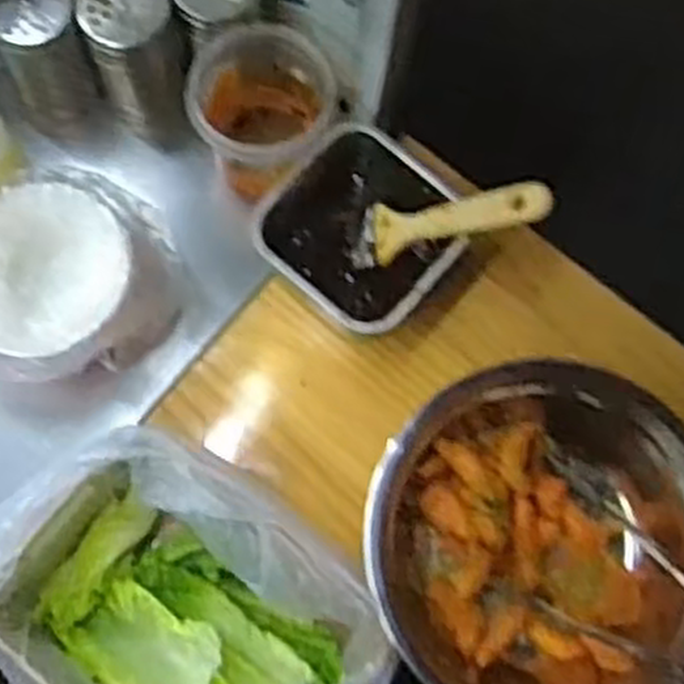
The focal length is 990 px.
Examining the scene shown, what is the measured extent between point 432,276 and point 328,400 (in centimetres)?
12.8

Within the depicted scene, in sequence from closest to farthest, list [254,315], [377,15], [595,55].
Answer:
[377,15] → [254,315] → [595,55]

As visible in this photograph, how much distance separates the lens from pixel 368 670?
64.9 centimetres

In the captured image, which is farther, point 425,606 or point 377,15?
point 425,606

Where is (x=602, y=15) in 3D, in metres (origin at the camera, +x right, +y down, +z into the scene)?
(0.529, -0.665, 2.008)

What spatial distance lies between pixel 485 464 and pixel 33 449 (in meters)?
0.323

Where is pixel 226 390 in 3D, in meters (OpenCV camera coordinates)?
(-0.084, 0.035, 0.719)

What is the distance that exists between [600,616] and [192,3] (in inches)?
19.60

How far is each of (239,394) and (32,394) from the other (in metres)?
0.151

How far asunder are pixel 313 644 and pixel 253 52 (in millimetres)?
423

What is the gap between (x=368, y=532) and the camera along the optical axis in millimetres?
630

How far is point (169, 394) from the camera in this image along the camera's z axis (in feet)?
2.347

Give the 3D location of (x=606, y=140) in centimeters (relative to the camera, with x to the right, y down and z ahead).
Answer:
(56.3, -43.0, 211.6)

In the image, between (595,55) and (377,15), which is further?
(595,55)

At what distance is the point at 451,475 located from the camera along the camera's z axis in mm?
686

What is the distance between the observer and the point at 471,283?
0.745m

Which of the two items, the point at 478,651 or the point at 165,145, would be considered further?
the point at 165,145

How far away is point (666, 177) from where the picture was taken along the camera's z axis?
204.1 cm

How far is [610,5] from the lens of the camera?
202.5cm

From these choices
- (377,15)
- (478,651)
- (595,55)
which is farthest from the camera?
(595,55)

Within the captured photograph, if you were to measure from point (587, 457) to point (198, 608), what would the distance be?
0.298m

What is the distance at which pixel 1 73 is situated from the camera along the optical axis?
2.470ft

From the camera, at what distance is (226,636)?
0.709 metres
